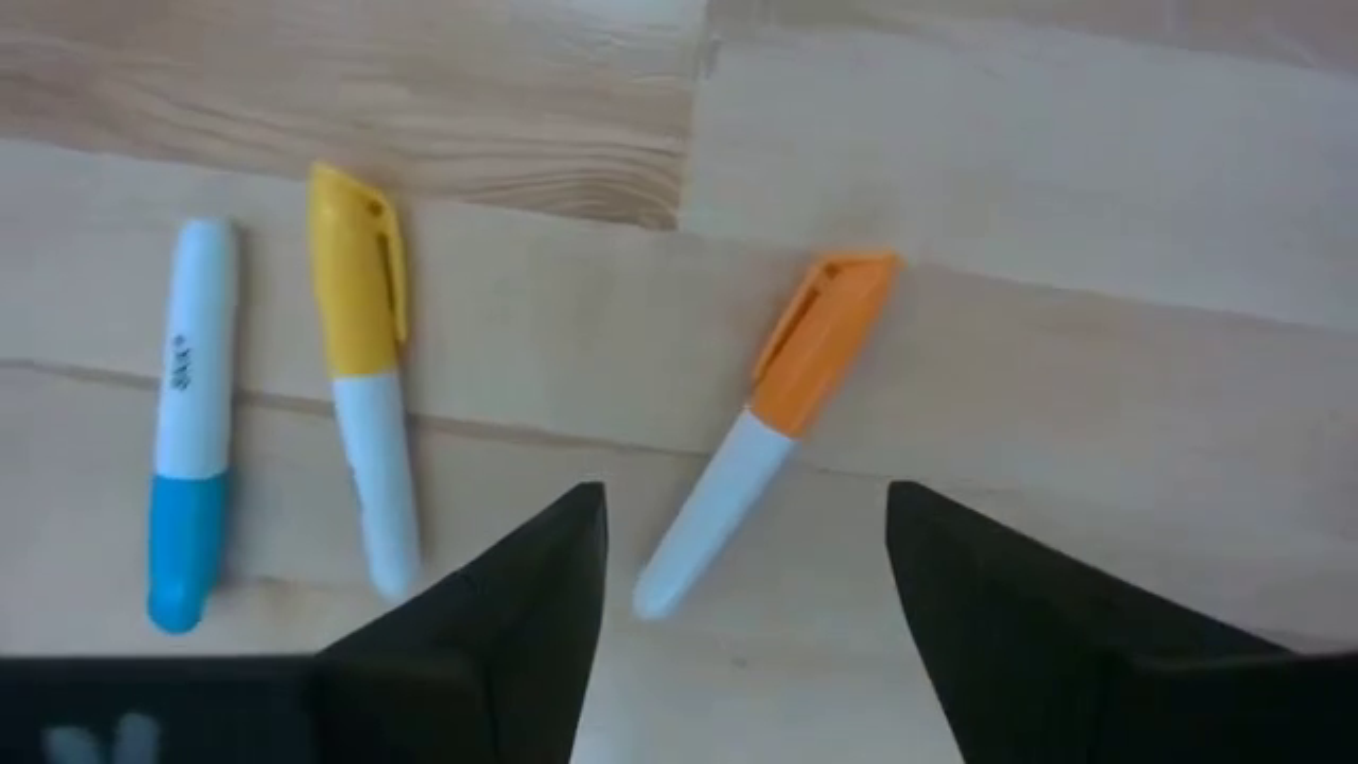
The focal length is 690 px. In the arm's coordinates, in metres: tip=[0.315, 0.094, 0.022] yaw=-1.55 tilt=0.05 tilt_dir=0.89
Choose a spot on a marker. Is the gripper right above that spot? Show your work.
Marker: at (828, 319)
Where the gripper would land: (741, 441)
Error right in the picture ≈ 0.014 m
Error up in the picture ≈ 0.024 m
Picture right, in the arm's axes = (cos(yaw), sin(yaw)) = (cos(-1.55), sin(-1.55)) = (0.021, -1.000)
Picture up, in the arm's axes = (-sin(yaw), cos(yaw)) = (1.000, 0.021)
Move = error right × picture right + error up × picture up = 0.014 × (0.021, -1.000) + 0.024 × (1.000, 0.021) = (0.024, -0.013) m
Target = tip + move = (0.315, 0.094) + (0.024, -0.013) = (0.339, 0.081) m
Length of the move = √(0.024² + (-0.013)²) = 0.027 m
Lined up (within 0.02 m)? 0.027 ≥ 0.02, so no
